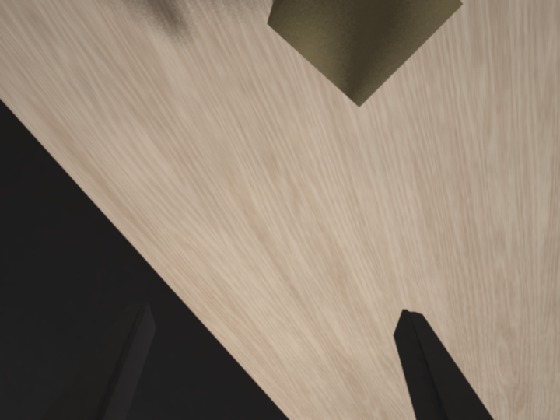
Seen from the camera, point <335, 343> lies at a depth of 38.3 centimeters.
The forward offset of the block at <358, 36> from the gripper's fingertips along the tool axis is 9.9 centimeters.
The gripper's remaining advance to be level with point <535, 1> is 15.3 centimeters.
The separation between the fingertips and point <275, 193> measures 16.8 centimeters.
